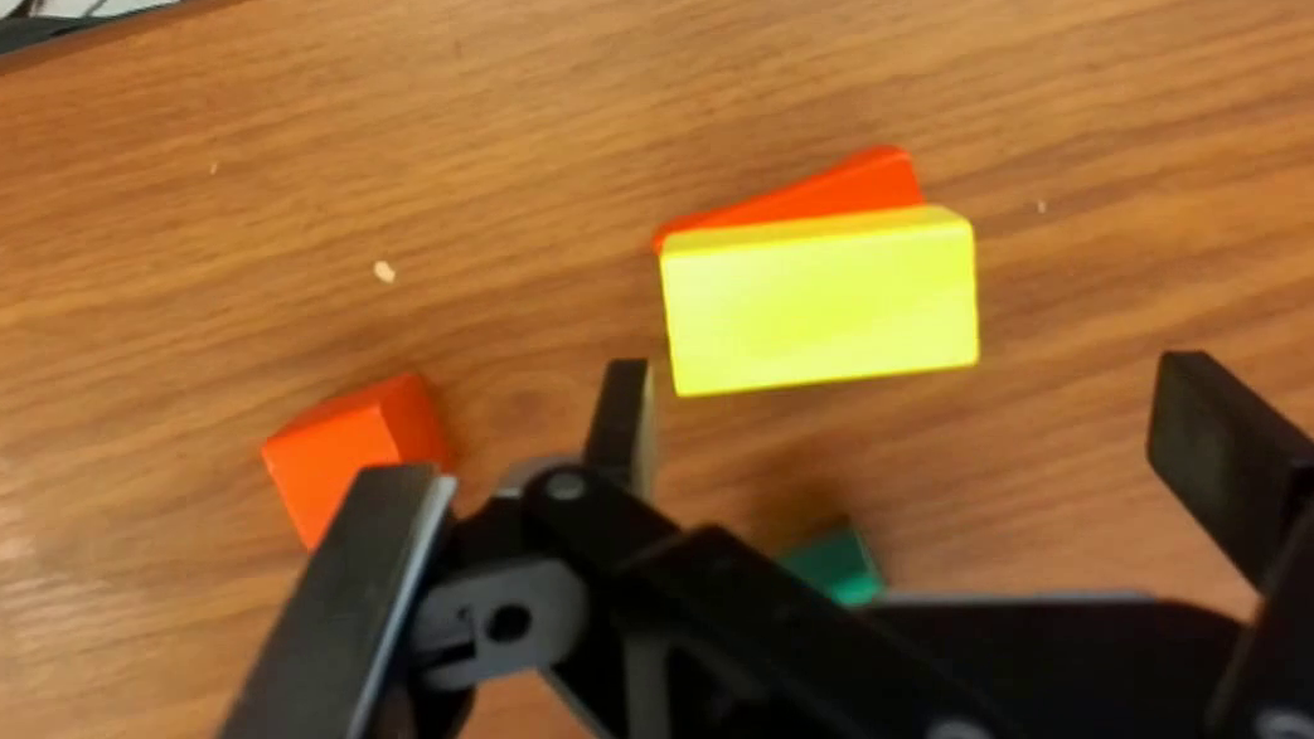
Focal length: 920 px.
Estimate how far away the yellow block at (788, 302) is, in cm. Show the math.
Actual span ~ 6.0 cm
Edges: (667, 315), (974, 283)
Apparent span = sqrt((974 - 667)**2 + (315 - 283)**2) = 309 px
Distance = focal length * actual span / apparent span = 920 * 6.0 / 309 = 17.9 cm
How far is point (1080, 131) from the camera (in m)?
0.226
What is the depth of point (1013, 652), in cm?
8.8
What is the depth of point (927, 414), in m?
0.242
